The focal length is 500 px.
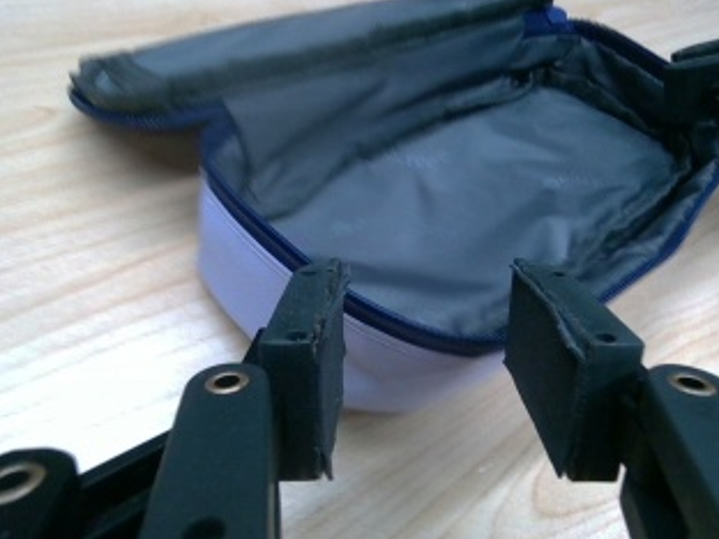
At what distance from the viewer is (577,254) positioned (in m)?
0.18

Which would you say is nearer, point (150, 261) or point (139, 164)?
point (150, 261)

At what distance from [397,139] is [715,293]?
0.459 ft

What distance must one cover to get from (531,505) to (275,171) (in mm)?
137

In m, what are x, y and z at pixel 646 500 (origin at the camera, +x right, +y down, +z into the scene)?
(0.039, 0.031, 0.065)

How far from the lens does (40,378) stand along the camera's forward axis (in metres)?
0.14

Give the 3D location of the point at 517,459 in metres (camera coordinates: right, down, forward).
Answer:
(0.045, 0.054, 0.139)

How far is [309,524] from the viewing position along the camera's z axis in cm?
12.4

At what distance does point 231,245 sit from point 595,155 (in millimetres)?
172

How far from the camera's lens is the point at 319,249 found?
17.4cm

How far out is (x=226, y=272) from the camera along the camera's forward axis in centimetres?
13.4

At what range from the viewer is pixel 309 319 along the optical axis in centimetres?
7.7

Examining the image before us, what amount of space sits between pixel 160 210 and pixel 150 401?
0.07 m

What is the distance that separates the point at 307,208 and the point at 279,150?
2.3cm

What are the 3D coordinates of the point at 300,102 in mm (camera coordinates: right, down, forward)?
(-21, -61, 183)

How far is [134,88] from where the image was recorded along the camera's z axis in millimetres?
162

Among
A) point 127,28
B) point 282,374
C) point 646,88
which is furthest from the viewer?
point 127,28

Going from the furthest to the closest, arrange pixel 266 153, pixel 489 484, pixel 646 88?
pixel 646 88 → pixel 266 153 → pixel 489 484

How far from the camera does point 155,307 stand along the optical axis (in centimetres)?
15.9

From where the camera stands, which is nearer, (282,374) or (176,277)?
(282,374)

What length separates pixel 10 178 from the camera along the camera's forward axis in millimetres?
187

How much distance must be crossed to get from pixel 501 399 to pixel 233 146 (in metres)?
0.12

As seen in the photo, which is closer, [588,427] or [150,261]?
[588,427]
